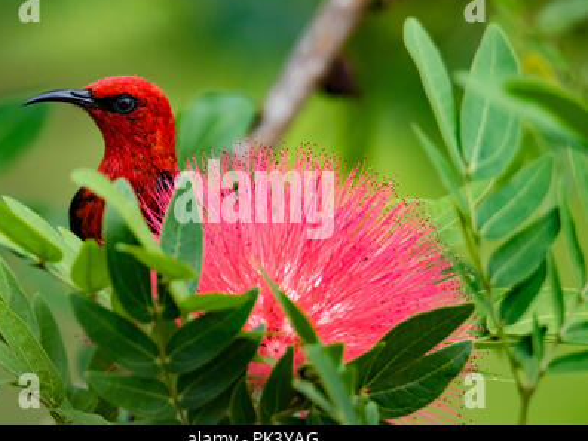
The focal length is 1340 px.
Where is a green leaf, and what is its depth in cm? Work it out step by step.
Position in the image: (434, 83)
Edge pixels: (412, 18), (462, 170)
Span in pixels = √((462 - 412)² + (170 - 18)²) = 160 px
Actual span ≈ 3.5 cm
Distance from the camera = focal length × actual span / span in pixels = 1340 × 3.5 / 160 = 29.3 cm
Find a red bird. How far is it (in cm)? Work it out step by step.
Position in the image: (125, 143)
Edge pixels: (100, 239), (126, 76)
Span in pixels = √((126 - 100)² + (239 - 76)²) = 165 px
Actual span ≈ 4.3 cm
Distance from the camera = focal length × actual span / span in pixels = 1340 × 4.3 / 165 = 34.9 cm
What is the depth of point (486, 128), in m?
0.305
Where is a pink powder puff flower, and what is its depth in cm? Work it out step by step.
Position in the image: (330, 268)
Edge pixels: (199, 199), (464, 330)
Span in pixels = √((464 - 199)² + (330 - 199)²) = 296 px
Actual span ≈ 6.6 cm
Distance from the camera = focal length × actual span / span in pixels = 1340 × 6.6 / 296 = 29.9 cm
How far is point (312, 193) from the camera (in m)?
0.307
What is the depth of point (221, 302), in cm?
27.2
